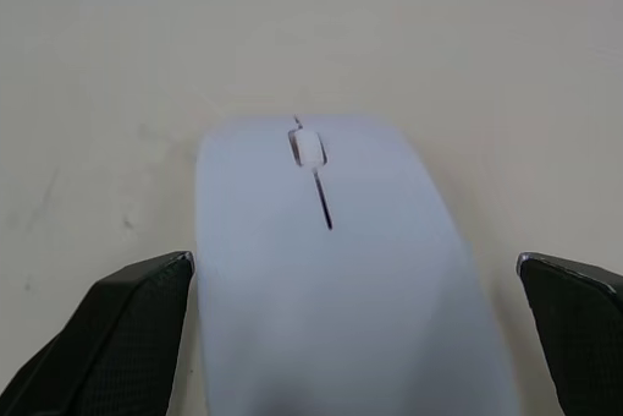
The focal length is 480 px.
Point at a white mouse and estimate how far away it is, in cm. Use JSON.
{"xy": [360, 393], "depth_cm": 7.8}
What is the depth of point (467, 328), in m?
0.09
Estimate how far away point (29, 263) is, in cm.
10.8
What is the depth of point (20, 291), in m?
0.10
